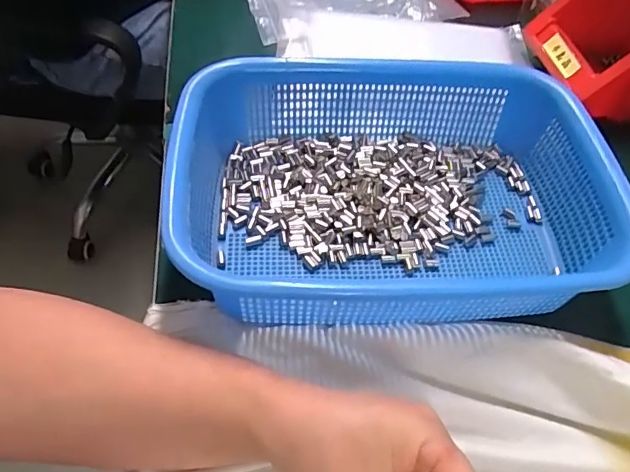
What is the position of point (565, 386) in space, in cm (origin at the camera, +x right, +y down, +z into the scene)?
(14.4, 8.6, 27.7)

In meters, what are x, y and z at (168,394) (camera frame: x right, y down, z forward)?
(-0.071, 0.077, 0.243)

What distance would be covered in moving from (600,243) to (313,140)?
0.225 metres

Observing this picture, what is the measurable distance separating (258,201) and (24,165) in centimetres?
132.1

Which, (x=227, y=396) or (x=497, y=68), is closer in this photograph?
(x=227, y=396)

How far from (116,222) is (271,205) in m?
1.213

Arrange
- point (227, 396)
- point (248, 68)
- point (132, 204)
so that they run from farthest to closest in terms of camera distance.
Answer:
point (132, 204) > point (248, 68) > point (227, 396)

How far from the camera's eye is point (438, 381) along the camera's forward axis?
0.969 ft

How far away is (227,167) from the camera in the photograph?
397 millimetres

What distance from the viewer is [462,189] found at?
15.69 inches

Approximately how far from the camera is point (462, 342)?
0.959 ft

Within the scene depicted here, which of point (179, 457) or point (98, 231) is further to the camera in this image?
point (98, 231)

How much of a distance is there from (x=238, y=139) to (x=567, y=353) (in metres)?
0.281

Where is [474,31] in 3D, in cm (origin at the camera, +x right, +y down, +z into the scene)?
(17.0, -21.7, 54.1)

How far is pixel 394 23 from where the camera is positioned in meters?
0.547

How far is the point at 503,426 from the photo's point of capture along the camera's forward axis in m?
0.282

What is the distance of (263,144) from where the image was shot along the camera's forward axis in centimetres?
41.3

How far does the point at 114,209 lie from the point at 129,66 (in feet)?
2.151

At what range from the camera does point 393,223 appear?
1.223ft

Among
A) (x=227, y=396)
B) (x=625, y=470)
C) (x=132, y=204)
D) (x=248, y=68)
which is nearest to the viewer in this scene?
(x=227, y=396)

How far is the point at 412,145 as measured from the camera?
16.44 inches

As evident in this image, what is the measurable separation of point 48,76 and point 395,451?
97.0 centimetres
